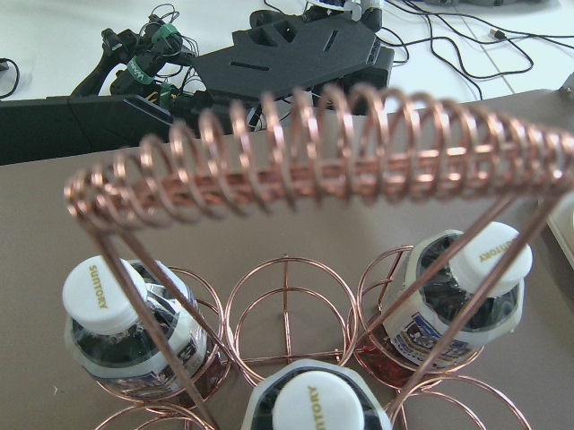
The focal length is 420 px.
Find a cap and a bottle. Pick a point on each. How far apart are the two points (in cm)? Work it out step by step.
Cap: pixel (94, 299), depth ~ 16.7 cm
Bottle: pixel (314, 394), depth ~ 13.6 cm
Difference in the image plane ~ 8.9 cm
Depth difference = 16.7 - 13.6 = 3.1 cm
Distance = sqrt(difference in the image plane**2 + depth difference**2) = sqrt(8.9**2 + 3.1**2) = 9.4 cm
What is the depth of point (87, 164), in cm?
47.7
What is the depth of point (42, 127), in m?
0.49
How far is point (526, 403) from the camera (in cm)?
34.8
